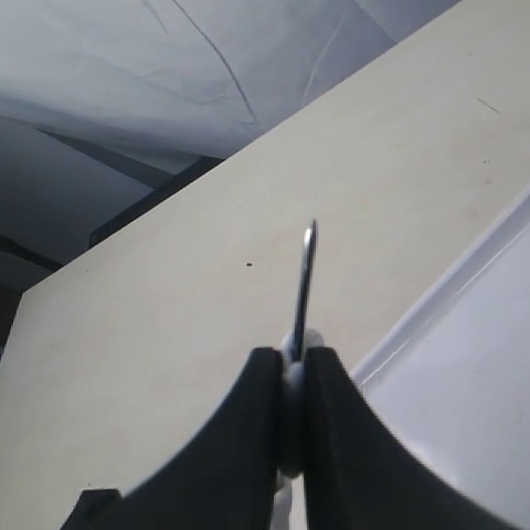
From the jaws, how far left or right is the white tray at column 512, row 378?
133 millimeters to the right
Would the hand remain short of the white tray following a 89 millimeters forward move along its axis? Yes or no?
yes
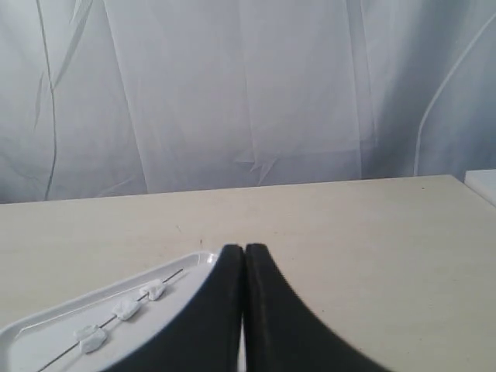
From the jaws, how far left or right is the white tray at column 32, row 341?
218 millimeters to the left
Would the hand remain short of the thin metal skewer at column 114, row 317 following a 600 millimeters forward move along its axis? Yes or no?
no
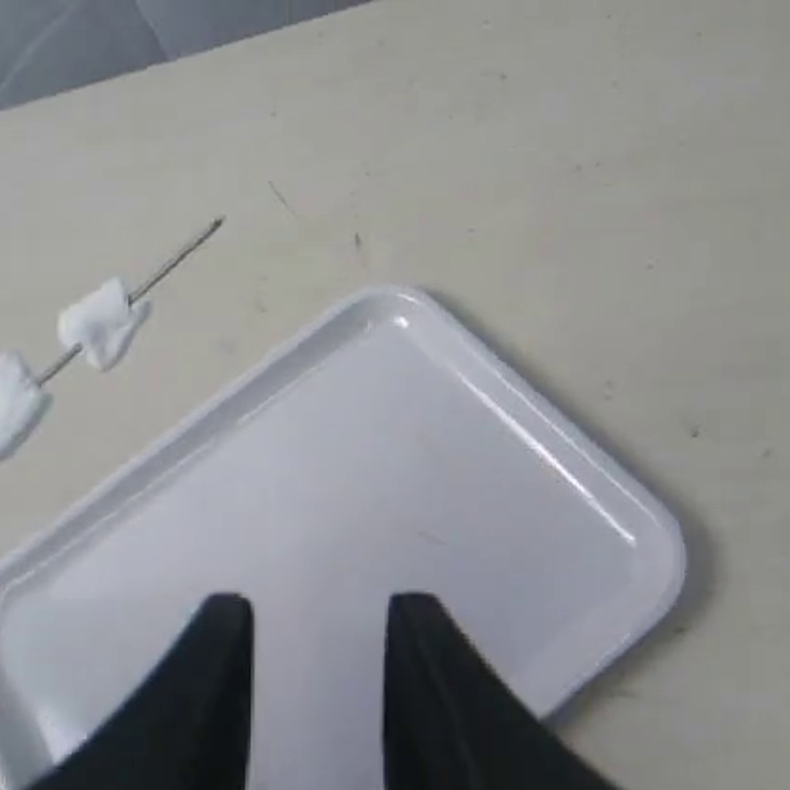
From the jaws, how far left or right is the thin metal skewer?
66 millimeters to the left
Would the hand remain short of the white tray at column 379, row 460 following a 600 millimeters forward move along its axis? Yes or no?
no
